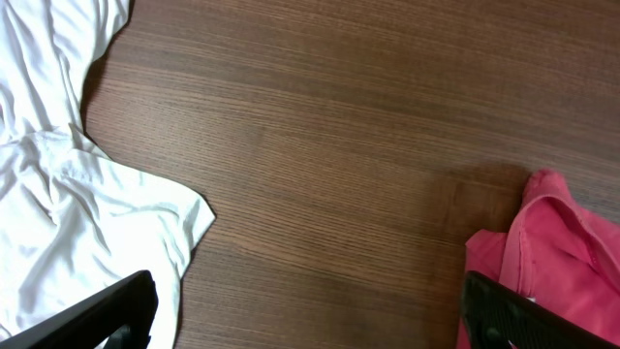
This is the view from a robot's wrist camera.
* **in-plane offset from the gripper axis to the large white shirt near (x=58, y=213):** left 18 centimetres; down 5 centimetres
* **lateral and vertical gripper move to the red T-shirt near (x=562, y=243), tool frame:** right 18 centimetres; down 7 centimetres
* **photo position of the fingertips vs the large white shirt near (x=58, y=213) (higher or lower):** lower
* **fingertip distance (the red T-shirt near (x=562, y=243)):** 22 centimetres
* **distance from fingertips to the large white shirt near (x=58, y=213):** 21 centimetres
